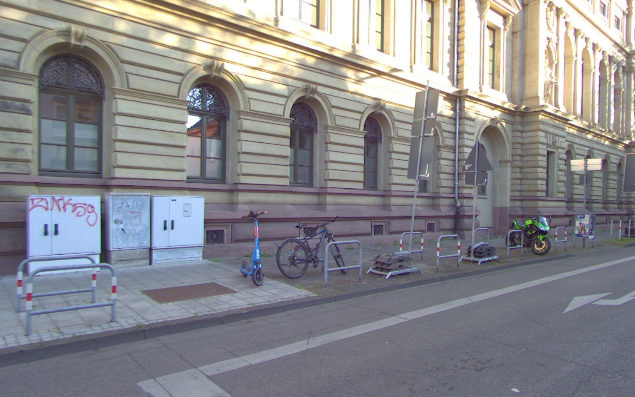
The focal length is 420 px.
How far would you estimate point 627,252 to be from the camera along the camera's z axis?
1402 centimetres

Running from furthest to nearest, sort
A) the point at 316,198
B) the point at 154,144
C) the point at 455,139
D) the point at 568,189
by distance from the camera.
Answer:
1. the point at 568,189
2. the point at 455,139
3. the point at 316,198
4. the point at 154,144

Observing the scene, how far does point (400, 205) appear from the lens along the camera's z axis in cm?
1484

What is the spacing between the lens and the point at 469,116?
1717 centimetres

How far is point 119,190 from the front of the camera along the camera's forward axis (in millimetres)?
8344

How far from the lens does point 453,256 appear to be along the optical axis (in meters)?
11.4

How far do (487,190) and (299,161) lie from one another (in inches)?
424

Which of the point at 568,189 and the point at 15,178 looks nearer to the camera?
the point at 15,178

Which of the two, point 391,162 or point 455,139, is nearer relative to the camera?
point 391,162

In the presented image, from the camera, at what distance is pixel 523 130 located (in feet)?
65.2

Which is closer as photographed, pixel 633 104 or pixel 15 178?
pixel 15 178

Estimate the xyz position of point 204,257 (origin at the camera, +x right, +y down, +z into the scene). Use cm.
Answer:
(-264, 133, 981)

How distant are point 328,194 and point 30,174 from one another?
747cm

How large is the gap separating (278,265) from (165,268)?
2.29 meters

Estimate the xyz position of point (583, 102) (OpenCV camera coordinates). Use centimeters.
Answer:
(1491, -516, 2391)

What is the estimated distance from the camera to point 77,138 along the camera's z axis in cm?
895

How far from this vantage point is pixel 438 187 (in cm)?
1675

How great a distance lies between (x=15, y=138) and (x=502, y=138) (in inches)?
727

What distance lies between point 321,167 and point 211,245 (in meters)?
4.39

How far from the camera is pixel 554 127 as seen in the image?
20163mm

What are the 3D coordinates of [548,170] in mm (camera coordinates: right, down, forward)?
(10833, -1279, 19956)

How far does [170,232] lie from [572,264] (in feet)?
32.5

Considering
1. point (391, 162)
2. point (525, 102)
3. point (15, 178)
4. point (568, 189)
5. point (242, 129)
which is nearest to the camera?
point (15, 178)
